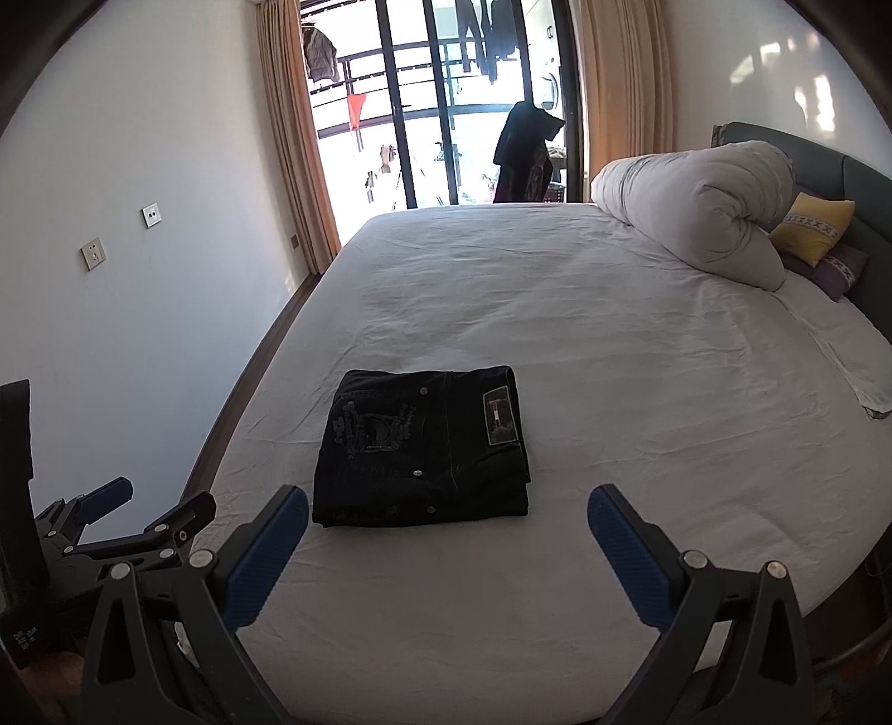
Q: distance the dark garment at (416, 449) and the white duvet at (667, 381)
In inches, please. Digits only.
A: 17.0
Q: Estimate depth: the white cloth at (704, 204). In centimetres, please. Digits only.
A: 67.1
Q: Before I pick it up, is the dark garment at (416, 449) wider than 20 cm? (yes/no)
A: yes
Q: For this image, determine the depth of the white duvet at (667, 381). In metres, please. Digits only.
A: 0.496
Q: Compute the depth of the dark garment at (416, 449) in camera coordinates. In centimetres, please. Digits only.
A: 41.2
